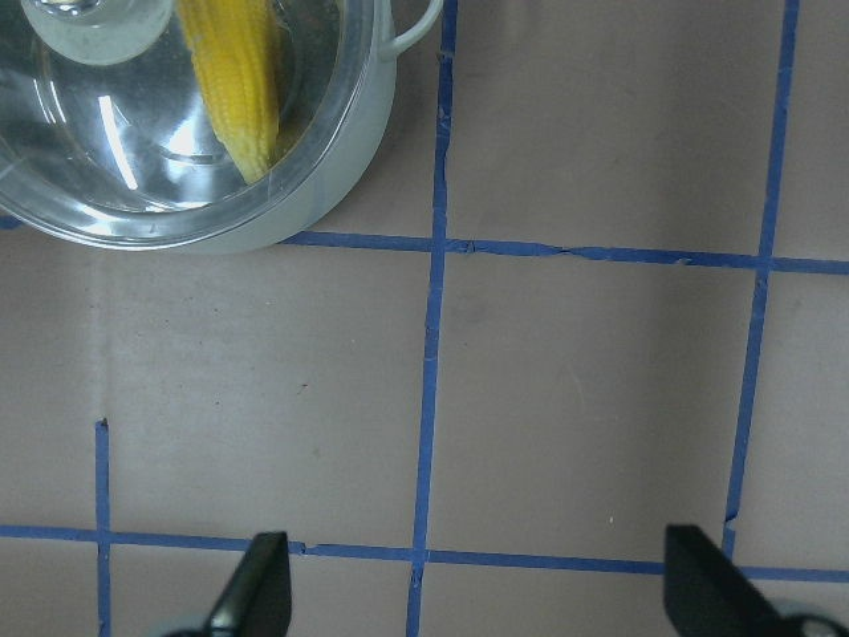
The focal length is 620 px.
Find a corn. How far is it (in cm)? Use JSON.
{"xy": [231, 36], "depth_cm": 34.4}
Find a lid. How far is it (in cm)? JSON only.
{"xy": [163, 120], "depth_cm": 40.3}
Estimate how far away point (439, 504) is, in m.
0.474
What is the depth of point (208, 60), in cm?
34.5
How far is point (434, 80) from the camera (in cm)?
43.5
